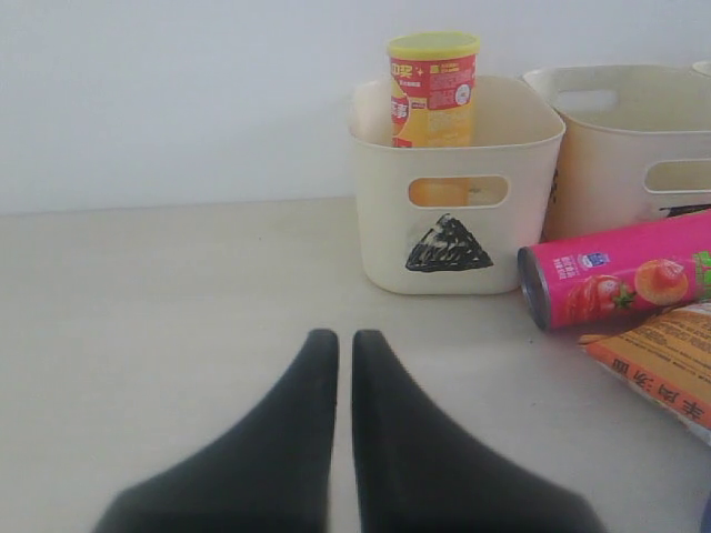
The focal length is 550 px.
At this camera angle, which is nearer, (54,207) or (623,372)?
(623,372)

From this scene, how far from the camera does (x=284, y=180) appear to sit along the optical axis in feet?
2.242

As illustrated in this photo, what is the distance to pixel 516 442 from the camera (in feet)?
1.138

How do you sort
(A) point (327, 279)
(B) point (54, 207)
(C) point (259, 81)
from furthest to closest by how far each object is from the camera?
(B) point (54, 207) → (C) point (259, 81) → (A) point (327, 279)

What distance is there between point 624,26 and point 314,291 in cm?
45.1

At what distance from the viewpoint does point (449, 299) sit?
487mm

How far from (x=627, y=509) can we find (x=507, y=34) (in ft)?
1.587

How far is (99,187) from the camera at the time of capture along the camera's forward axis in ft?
2.215

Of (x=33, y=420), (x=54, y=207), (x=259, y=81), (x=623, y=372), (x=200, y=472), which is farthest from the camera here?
(x=54, y=207)

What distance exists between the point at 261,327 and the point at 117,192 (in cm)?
33.4

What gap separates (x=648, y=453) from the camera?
33.5 cm

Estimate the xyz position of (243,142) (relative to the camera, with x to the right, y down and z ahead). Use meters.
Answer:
(-0.131, -0.119, 0.655)

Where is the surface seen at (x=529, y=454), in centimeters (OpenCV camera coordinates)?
(10.8, 13.0, 33.8)

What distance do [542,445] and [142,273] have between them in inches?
15.67

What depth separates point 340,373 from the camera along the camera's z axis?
0.101m

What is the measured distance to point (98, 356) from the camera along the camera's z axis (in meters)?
0.437

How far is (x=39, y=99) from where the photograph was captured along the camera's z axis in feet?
2.028

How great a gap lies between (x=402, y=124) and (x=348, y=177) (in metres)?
0.260

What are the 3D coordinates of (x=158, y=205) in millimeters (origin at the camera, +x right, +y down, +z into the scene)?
(-246, -45, 692)

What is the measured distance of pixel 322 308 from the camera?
1.585 feet

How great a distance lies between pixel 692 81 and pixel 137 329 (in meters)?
0.600

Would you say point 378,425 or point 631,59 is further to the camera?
point 631,59

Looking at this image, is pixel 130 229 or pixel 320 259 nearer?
pixel 320 259
